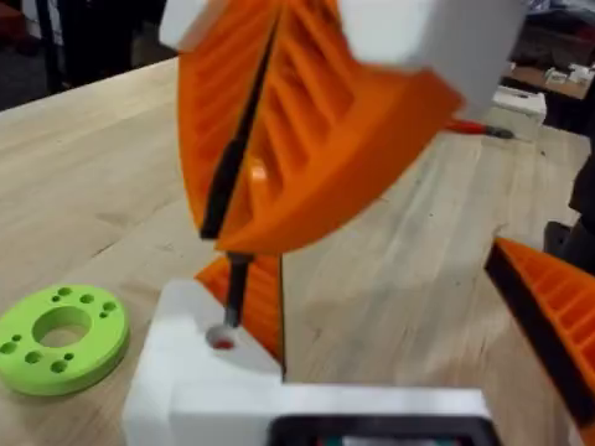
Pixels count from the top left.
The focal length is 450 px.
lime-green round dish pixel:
x=57, y=337
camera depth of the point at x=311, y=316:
0.380 m
